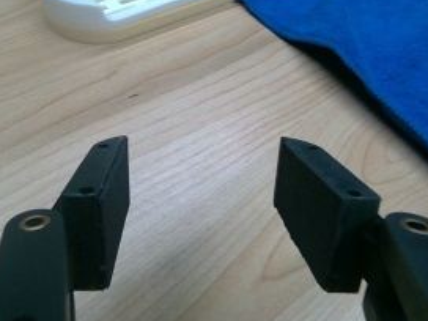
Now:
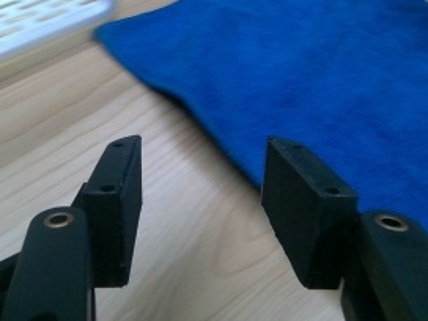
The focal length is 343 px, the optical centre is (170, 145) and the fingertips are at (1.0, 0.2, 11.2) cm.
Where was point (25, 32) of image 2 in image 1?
out of view
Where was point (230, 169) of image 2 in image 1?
[367, 109]
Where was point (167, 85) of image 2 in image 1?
[312, 39]
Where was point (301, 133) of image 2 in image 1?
[426, 91]
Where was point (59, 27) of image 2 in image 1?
out of view
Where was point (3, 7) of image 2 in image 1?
out of view
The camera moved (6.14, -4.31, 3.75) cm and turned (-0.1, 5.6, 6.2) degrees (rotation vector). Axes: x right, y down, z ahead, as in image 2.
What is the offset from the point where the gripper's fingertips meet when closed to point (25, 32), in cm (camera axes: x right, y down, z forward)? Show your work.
In image 1: out of view, so can't triangulate
Depth ~ 19.2 cm
Right of the camera = (x - centre x) * depth / focal length = (25 - 170) * 19.2 / 343 = -8.1 cm
Down from the camera = (y - centre y) * depth / focal length = (32 - 145) * 19.2 / 343 = -6.3 cm
Offset = (right, down, depth) - fingertips = (-8.1, -6.3, 19.2) - (1.0, 0.2, 11.2) = (-9.1, -6.5, 8.0) cm
If I closed now, would that point be between the fingertips? no
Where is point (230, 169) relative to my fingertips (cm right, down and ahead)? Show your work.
In image 1: (367, 109)
Lens distortion: small
Corrected for the turn = (367, 109) rotated by (0.1, -5.6, -6.2) degrees = (320, 92)
Parallax in x = 320 - 230 = 90 px
Pixels from centre = 320 - 170 = 150 px
Depth = (focal length * move right - pixels from centre * move ahead) / parallax = (343 * 6.14 - 150 * 3.75) / 90 = (2106.02 - 562.5) / 90 = 1543.52 / 90 = 17.2 cm
Right of the camera = (x - centre x) * depth / focal length = (230 - 170) * 17.2 / 343 = 3.0 cm
Down from the camera = (y - centre y) * depth / focal length = (169 - 145) * 17.2 / 343 = 1.2 cm
Offset = (right, down, depth) - fingertips = (3.0, 1.2, 17.2) - (1.0, 0.2, 11.2) = (2.0, 1.0, 6.0) cm
If I closed now, would that point be between the fingertips? no
